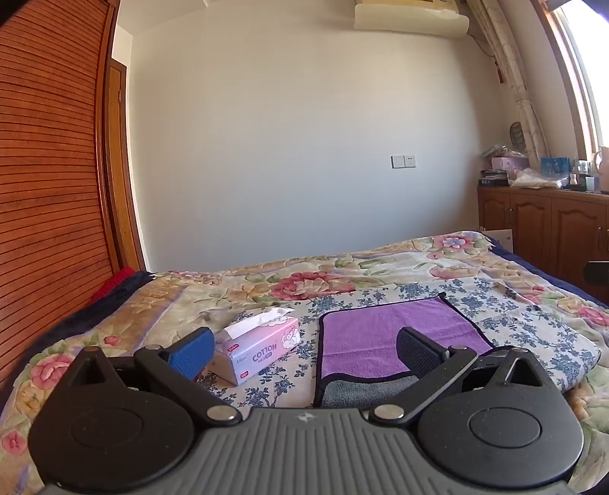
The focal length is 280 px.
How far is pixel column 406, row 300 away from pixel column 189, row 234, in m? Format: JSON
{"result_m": 1.610}

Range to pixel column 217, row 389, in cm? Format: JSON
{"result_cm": 37.8}

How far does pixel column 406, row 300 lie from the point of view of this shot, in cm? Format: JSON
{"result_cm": 61.4}

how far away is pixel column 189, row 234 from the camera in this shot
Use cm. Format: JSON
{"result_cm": 181.7}

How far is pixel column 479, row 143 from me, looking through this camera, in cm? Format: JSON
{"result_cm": 164.8}

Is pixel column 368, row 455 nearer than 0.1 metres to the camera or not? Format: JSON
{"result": true}

